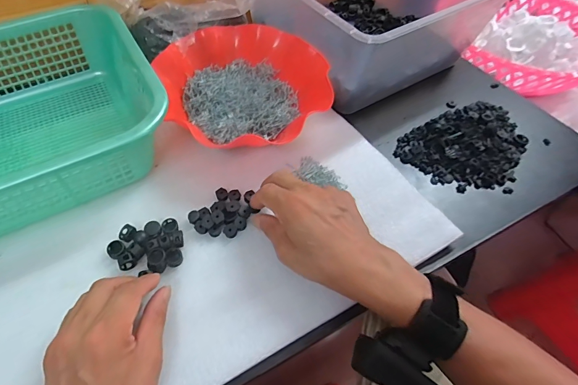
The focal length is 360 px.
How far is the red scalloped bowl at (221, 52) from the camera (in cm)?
48.3
